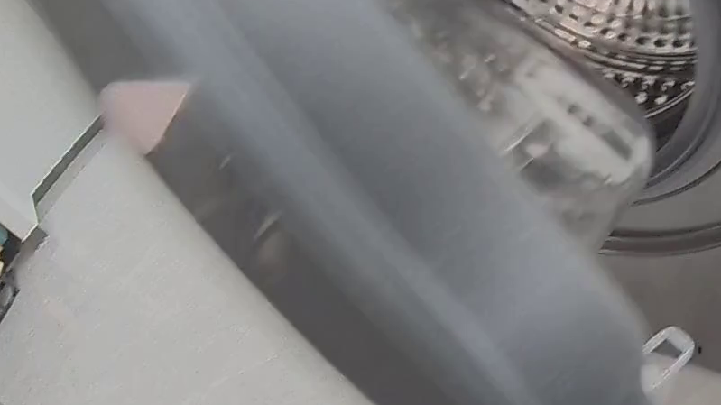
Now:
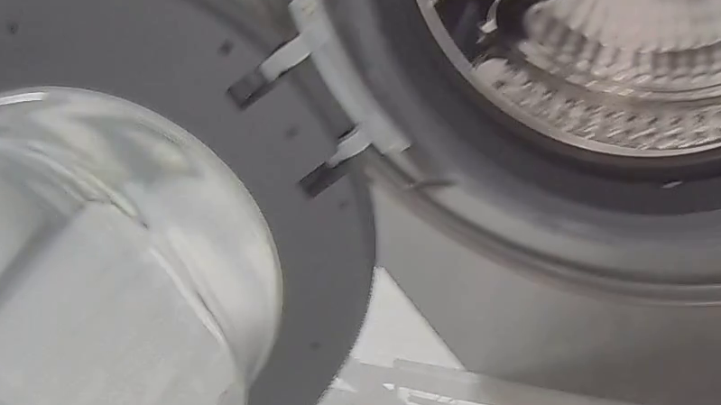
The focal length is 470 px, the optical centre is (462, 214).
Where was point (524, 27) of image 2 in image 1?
out of view
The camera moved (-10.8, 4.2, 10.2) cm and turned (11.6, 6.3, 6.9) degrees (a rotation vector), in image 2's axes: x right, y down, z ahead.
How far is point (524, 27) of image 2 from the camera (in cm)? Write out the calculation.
Match in image 1: out of view, so can't triangulate
Depth ≈ 56.2 cm
